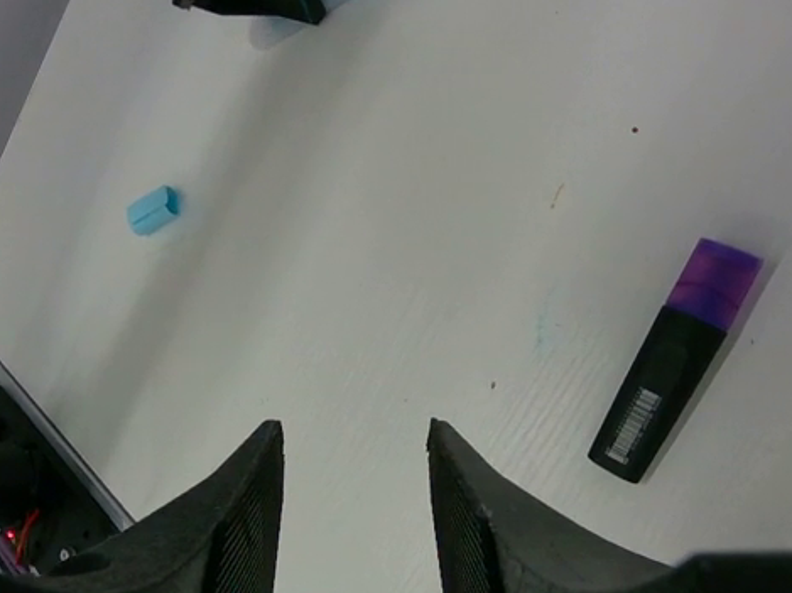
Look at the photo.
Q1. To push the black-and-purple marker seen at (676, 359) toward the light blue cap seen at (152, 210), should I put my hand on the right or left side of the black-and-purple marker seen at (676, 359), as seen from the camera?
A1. right

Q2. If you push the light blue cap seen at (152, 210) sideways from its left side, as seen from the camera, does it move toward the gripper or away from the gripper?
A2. toward the gripper

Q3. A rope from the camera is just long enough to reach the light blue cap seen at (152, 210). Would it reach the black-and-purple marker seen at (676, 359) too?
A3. yes

